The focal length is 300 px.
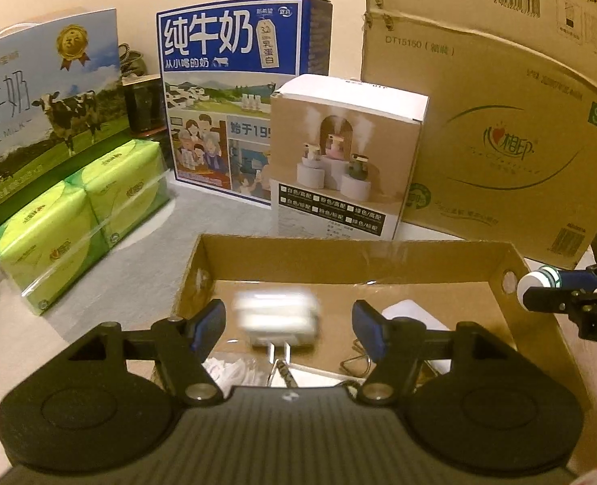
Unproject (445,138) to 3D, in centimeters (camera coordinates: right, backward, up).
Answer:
(18.1, -32.0, 12.5)

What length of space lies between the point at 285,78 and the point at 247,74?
4.9 cm

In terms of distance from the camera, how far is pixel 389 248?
282 mm

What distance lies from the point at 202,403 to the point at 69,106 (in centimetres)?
38.1

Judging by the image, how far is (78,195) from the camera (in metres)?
0.269

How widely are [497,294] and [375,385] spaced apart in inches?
12.73

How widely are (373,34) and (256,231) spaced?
28.6cm

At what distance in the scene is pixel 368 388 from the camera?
6.3 centimetres

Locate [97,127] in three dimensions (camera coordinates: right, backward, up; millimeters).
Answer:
(-265, -310, 150)

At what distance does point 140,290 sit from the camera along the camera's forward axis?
0.961ft

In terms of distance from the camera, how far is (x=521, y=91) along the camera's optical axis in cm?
24.0

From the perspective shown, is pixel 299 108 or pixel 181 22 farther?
pixel 181 22

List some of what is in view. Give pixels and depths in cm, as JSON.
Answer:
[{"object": "white charger", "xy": [277, 314], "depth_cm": 24.8}]

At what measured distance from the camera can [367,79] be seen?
0.317 m

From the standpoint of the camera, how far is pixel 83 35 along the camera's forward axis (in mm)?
226

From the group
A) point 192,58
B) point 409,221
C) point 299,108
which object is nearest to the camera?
point 299,108

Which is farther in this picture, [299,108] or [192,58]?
[192,58]

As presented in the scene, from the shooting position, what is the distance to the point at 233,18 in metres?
0.272
